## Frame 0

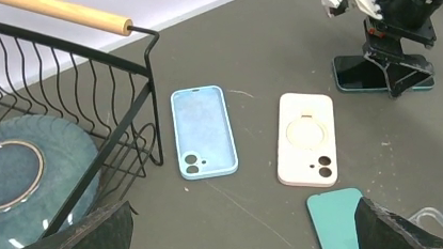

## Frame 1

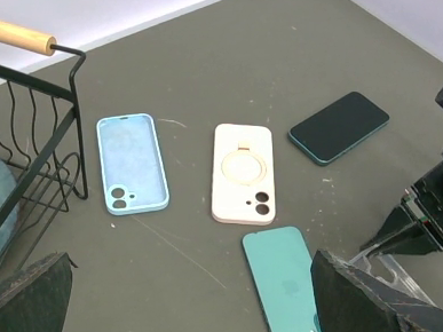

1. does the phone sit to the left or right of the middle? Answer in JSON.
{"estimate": "right"}
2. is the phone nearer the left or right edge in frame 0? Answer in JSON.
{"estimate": "right"}
